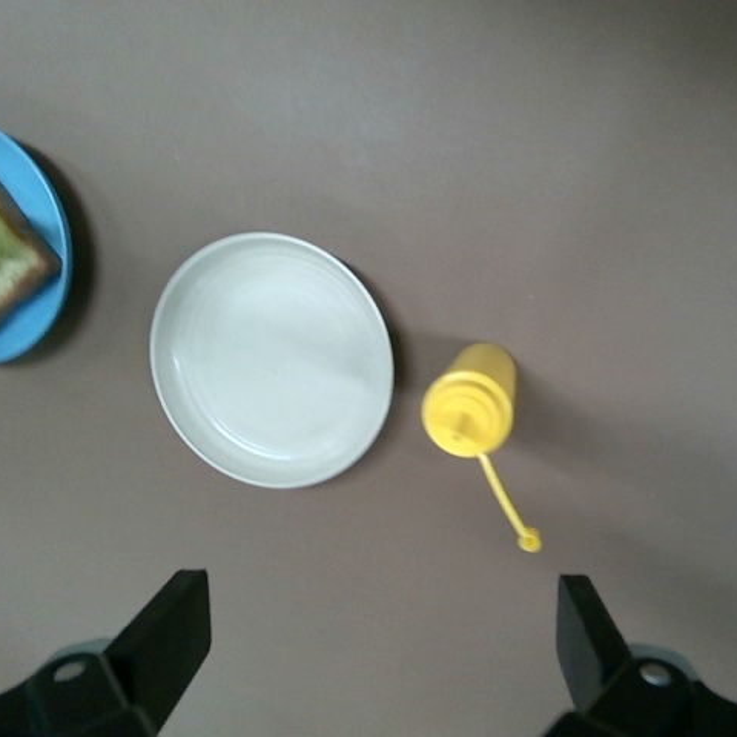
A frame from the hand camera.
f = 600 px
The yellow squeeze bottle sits 148 mm from the gripper's fingertips.
